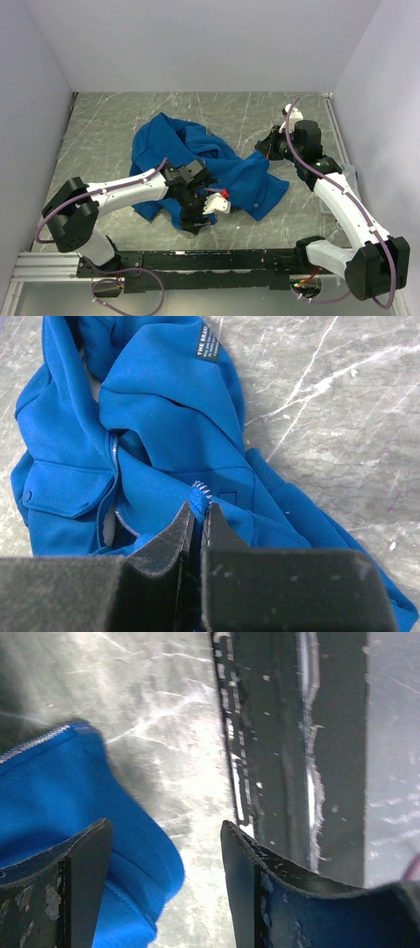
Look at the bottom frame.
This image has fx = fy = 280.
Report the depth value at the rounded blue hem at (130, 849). I'd estimate 0.196 metres.
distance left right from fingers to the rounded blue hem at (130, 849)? My estimate is 0.027 metres to the left.
